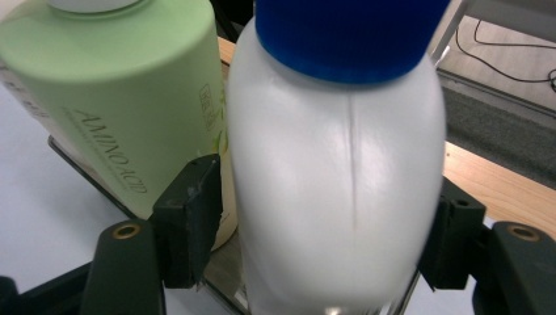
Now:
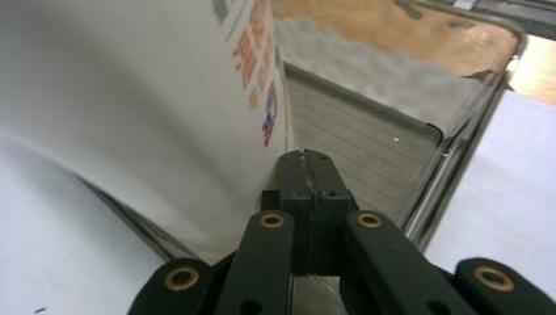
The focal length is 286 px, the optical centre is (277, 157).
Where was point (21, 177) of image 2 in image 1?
[75, 237]
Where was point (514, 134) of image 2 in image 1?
hidden
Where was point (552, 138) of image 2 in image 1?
hidden
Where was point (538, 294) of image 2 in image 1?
on the gripper
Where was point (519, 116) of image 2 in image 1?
hidden
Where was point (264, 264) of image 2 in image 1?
on the gripper
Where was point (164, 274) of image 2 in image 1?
on the gripper
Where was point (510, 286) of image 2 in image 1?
on the gripper
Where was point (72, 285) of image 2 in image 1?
out of view
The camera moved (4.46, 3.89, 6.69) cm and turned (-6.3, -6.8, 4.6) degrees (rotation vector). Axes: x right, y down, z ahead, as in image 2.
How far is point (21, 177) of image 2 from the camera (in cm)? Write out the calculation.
Match in image 1: (75, 237)
Lens distortion: small
Corrected for the turn = (75, 237) rotated by (6.3, 6.8, -4.6) degrees = (131, 213)
Parallax in x = 131 − 21 = 110 px
Pixels from centre = 131 − 277 = -146 px
Depth = (focal length × move right − pixels from centre × move ahead) ÷ parallax = (286 × 4.46 − (-146) × 6.69) ÷ 110 = (1275.56 − (-976.74)) ÷ 110 = 2252.3 ÷ 110 = 20.5 cm
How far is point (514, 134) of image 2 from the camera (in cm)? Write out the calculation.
Match in image 1: hidden, so can't triangulate
Depth by eye ≈ 17.4 cm
